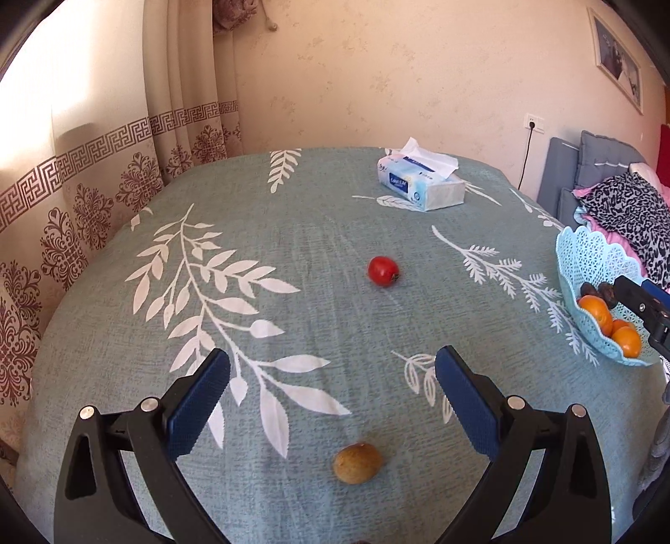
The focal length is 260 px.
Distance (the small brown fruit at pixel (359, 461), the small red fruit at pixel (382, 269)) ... 0.163 meters
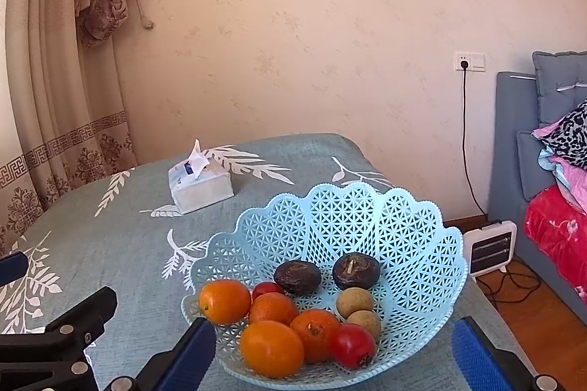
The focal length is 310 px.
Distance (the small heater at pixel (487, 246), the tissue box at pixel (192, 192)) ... 1.205 meters
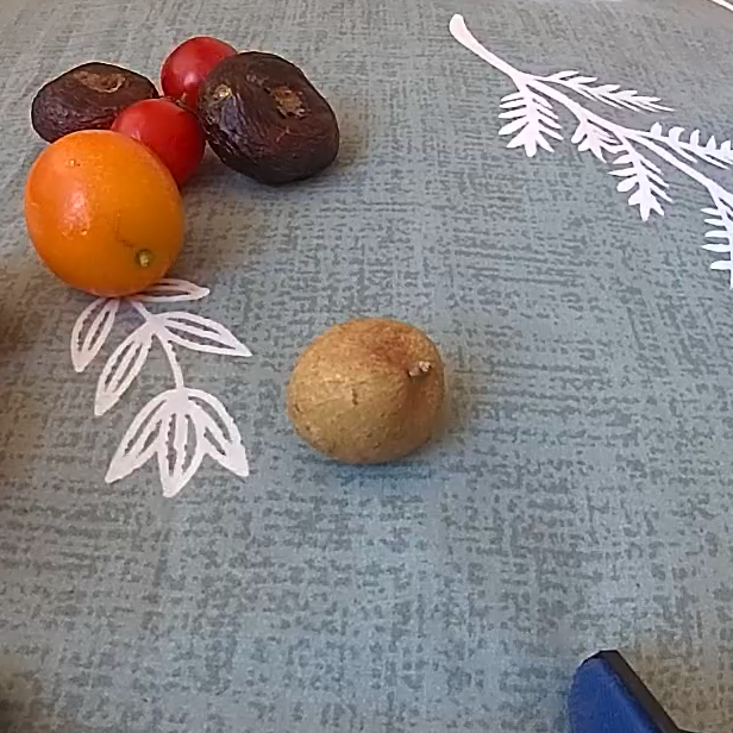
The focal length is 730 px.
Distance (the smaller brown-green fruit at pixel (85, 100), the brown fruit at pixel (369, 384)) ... 0.139 meters
